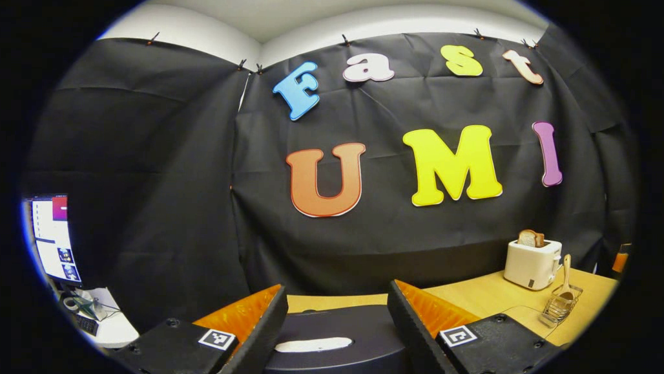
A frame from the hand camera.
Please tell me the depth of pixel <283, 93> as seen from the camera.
Roughly 85.7 centimetres from the viewpoint.

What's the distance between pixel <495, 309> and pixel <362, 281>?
About 45.9 centimetres, straight-line.

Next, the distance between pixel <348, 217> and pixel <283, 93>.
Just about 70.2 centimetres.

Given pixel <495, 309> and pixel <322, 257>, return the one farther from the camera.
Pixel <322, 257> lies farther out.

